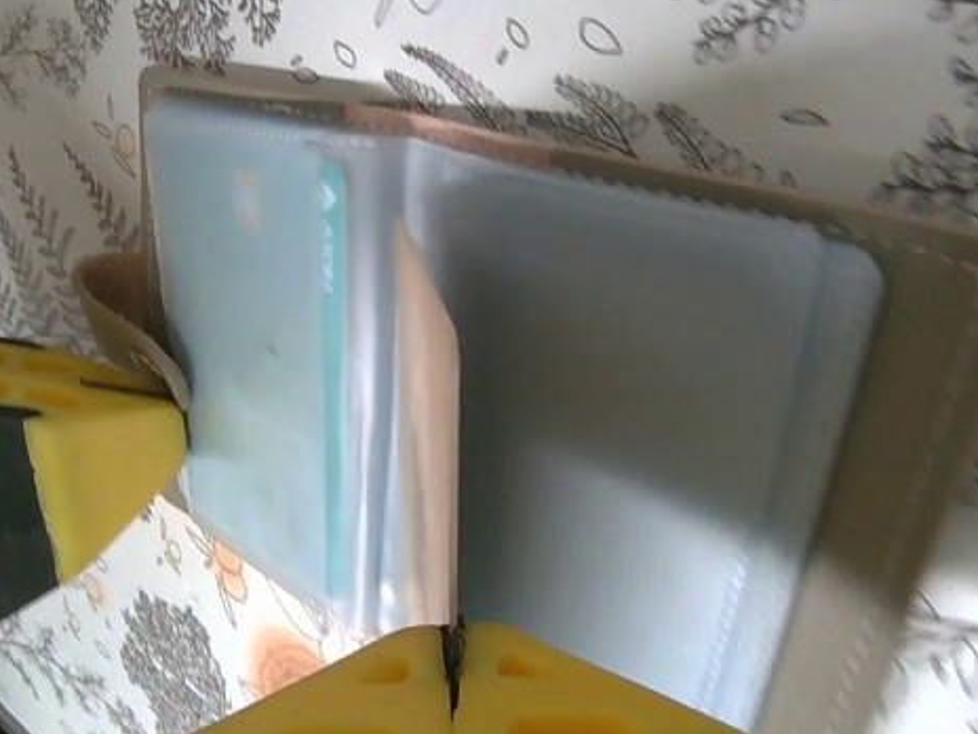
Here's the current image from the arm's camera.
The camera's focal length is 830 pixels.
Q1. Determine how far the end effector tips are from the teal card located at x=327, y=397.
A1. 6.5 cm

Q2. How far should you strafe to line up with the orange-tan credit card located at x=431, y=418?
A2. 0.2 cm to the left

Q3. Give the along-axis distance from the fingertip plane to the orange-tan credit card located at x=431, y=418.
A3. 3.9 cm

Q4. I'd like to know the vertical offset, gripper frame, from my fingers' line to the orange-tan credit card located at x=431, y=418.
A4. 1.0 cm up

